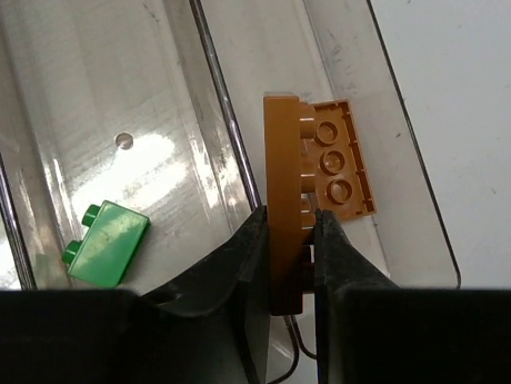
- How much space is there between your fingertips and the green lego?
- 8.2 cm
